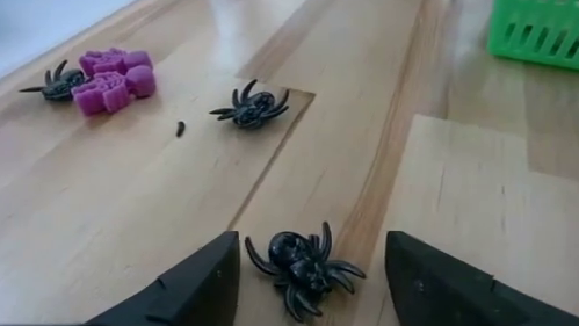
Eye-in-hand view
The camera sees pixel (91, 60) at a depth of 18 cm.
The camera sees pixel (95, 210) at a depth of 12 cm.
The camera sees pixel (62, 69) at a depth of 18 cm.
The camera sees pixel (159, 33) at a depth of 22 cm.
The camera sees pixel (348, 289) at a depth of 10 cm.
